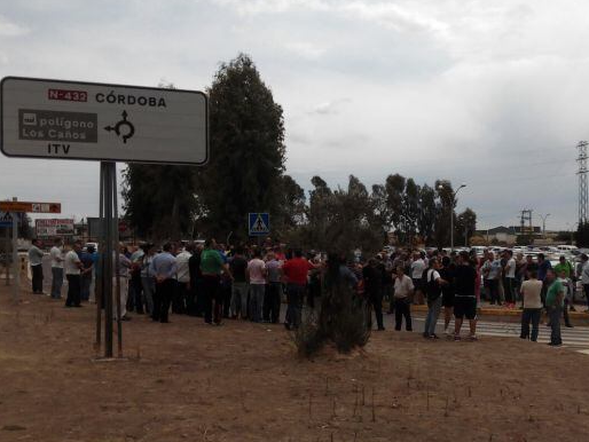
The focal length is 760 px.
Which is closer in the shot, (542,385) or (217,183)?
(542,385)

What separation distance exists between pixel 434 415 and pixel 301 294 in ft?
25.9

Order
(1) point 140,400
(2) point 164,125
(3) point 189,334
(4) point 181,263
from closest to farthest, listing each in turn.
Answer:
(1) point 140,400 → (2) point 164,125 → (3) point 189,334 → (4) point 181,263

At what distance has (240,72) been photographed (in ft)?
141

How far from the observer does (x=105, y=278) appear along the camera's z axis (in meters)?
11.1

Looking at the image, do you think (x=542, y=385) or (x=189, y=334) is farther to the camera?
(x=189, y=334)

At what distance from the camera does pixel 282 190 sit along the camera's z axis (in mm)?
43395

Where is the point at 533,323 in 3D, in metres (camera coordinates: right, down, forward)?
(4.83, 2.08, 15.09)

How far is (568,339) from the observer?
55.8ft

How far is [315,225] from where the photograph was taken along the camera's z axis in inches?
442

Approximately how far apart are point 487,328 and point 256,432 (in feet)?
44.9

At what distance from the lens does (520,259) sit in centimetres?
3003

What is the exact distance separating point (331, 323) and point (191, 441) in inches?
169

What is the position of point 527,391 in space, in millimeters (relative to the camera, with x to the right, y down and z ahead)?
(2826, 2064, 9033)

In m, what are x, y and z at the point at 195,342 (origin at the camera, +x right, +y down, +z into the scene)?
(-1.69, 2.09, 13.11)

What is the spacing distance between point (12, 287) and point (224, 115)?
56.6 feet

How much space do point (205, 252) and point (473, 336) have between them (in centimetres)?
587

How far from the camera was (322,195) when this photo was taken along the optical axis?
11122 mm

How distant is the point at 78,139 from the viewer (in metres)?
11.2

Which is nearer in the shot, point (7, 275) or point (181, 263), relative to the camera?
point (181, 263)

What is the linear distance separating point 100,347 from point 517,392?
643 cm

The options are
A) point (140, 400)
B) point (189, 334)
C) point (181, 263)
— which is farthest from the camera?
point (181, 263)

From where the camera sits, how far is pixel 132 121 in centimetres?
1152
